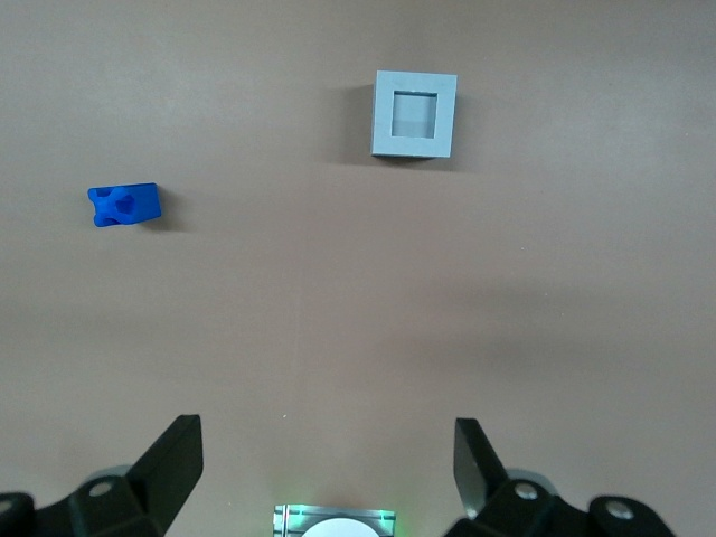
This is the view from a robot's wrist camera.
So how far away from us is the spot at (x=144, y=38) in this picture, in millimeters?
531

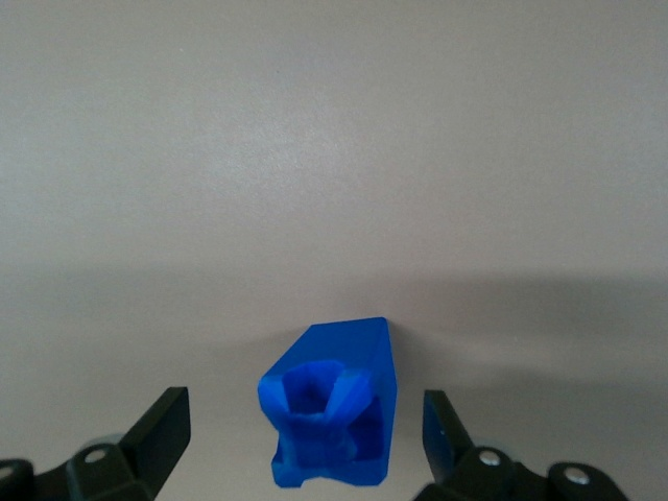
So how far away from us is the spot at (x=354, y=446) in this picture, in millimeters?
140

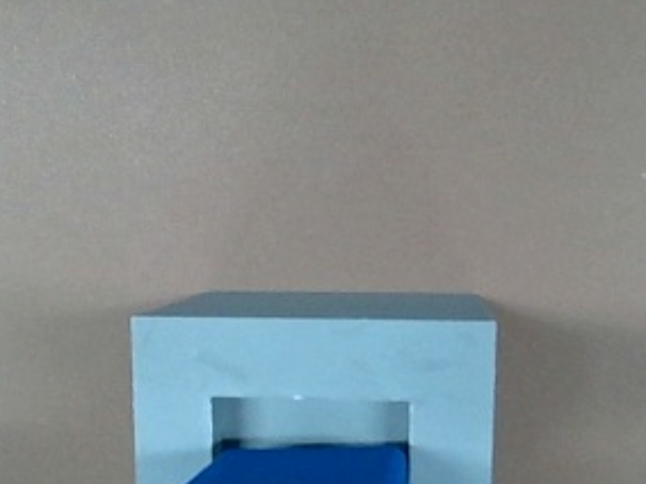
So how far away from us is the spot at (x=300, y=309) in this picture, in millimeters?
241

